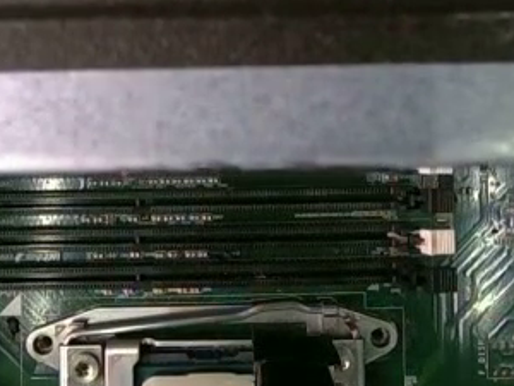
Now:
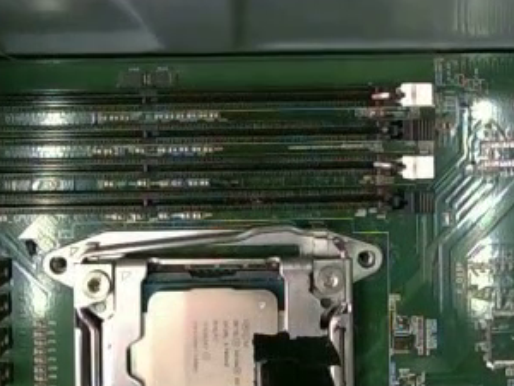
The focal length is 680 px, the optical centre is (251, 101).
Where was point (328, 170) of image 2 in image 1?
[338, 241]
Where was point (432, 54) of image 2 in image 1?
hidden
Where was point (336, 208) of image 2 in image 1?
[347, 282]
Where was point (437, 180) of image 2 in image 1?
[457, 252]
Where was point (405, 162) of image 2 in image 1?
[423, 235]
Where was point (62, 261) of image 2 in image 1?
[47, 340]
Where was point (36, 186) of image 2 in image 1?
[19, 258]
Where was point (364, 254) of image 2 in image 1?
[377, 332]
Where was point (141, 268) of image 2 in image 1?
[133, 350]
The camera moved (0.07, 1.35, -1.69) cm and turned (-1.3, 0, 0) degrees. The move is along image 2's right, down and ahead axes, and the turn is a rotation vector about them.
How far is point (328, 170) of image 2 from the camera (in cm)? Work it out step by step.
Same point in image 1: (338, 241)
Lens distortion: small
Corrected for the turn = (338, 241) rotated by (1.3, 0, 0) degrees = (338, 225)
Disparity in y = 225 - 170 = 55 px
Pixels from centre = 225 - 101 = 124 px
Depth = (focal length × move down - pixels from centre × move ahead) / disparity = (680 × 1.35 - 124 × (-1.69)) / 55 = (918 - (-209.56)) / 55 = 1127.56 / 55 = 20.5 cm
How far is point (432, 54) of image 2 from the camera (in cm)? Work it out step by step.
Same point in image 1: hidden, so can't triangulate
Depth ≈ 21.1 cm
